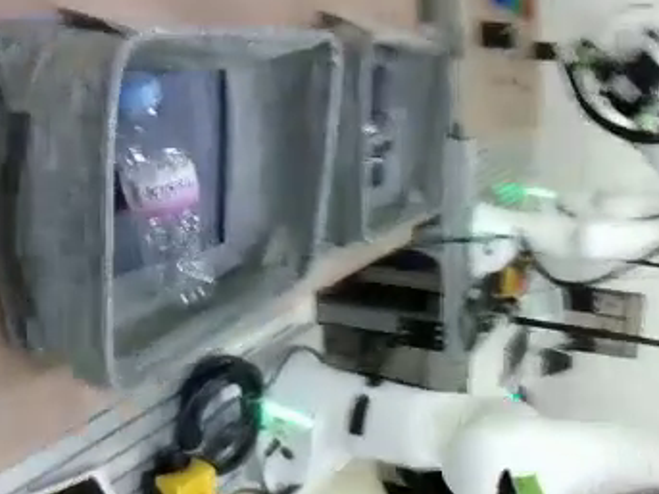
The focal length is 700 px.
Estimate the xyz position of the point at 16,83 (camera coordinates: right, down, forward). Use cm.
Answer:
(-17.6, -9.8, 36.5)

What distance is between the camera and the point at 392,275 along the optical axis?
2.619 meters

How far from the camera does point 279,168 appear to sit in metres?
0.631

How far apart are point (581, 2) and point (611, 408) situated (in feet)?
6.794

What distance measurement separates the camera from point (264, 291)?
0.582 metres

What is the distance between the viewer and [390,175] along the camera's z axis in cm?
96.0

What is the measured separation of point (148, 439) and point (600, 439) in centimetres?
54.8

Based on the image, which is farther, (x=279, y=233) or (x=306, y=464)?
(x=306, y=464)

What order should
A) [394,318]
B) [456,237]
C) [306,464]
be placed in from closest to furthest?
[306,464], [456,237], [394,318]

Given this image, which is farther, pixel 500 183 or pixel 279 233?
pixel 500 183

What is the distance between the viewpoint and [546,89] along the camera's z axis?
3.339 meters

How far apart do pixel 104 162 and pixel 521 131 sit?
253.4cm

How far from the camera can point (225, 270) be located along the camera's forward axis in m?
0.623

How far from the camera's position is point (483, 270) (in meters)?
2.086

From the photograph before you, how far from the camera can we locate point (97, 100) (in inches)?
13.25

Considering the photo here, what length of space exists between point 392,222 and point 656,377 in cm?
297.2

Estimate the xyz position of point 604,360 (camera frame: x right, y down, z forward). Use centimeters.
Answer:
(143.6, 55.7, 340.3)

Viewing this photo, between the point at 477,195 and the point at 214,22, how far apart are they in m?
1.592

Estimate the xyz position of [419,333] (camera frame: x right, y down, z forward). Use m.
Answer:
(0.290, 0.272, 2.197)

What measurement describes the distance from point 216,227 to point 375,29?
0.987ft

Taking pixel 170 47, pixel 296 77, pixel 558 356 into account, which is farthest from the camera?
pixel 558 356

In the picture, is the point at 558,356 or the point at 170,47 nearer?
the point at 170,47

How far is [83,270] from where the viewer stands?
368mm
